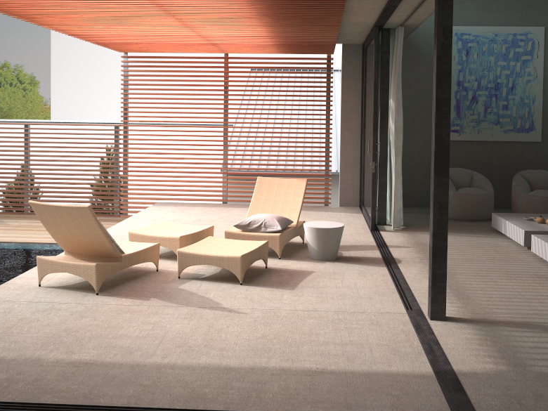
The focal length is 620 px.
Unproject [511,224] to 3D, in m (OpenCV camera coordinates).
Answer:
(3.13, 0.25, 8.19)

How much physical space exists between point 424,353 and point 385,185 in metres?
5.07

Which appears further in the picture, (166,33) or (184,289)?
(166,33)

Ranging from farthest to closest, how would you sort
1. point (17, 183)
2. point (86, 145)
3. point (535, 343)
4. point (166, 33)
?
point (86, 145), point (17, 183), point (166, 33), point (535, 343)

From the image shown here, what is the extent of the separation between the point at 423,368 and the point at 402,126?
5.28m

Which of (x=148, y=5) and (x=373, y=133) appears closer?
(x=148, y=5)

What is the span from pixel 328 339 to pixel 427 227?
16.3 feet

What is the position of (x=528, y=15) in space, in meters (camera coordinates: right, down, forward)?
(4.55, -3.38, 10.71)

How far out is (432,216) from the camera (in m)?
4.97

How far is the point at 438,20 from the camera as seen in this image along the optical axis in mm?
4733

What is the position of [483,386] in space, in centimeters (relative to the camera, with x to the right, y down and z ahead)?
(127, 108, 387)

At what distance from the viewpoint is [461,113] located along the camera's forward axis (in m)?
11.0

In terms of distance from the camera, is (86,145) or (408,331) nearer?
(408,331)

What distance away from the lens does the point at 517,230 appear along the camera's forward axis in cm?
797

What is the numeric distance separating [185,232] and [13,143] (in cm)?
1394

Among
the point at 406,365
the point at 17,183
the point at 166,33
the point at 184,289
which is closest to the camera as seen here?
the point at 406,365

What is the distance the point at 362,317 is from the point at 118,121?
54.6ft

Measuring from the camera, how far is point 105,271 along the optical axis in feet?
19.0

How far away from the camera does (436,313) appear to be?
16.6 feet

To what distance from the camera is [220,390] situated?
3825 millimetres

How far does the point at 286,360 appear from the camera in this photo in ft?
14.1

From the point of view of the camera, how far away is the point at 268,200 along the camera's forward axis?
809 cm

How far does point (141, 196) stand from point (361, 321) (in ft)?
39.2
